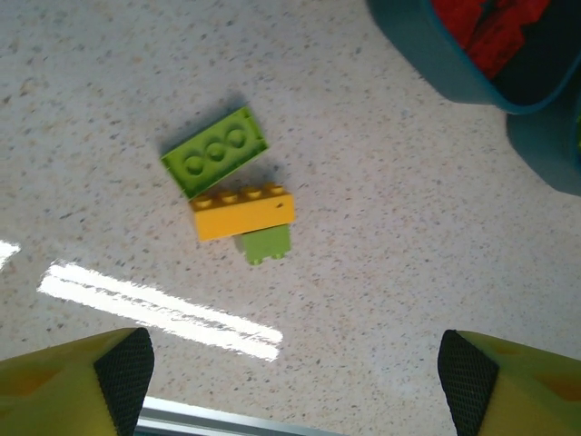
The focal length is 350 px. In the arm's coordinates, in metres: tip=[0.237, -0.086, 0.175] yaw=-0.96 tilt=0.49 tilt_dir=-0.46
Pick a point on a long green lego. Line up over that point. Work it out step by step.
Long green lego: at (229, 144)
Spot straight below the gripper: (202, 225)
Offset right in the picture ≈ 0.023 m
Offset up in the picture ≈ 0.046 m
Picture right, in the arm's axes = (cos(yaw), sin(yaw)) = (cos(-0.96), sin(-0.96)) = (0.574, -0.819)
Picture up, in the arm's axes = (-sin(yaw), cos(yaw)) = (0.819, 0.574)
Move = offset right * picture right + offset up * picture up = 0.023 * (0.574, -0.819) + 0.046 * (0.819, 0.574) = (0.051, 0.008) m
Target = tip + move = (0.237, -0.086) + (0.051, 0.008) = (0.288, -0.078) m
Distance to move = sqrt(0.051^2 + 0.008^2) = 0.052 m
Lined up before the move (within 0.02 m)? 0.052 >= 0.02, so no
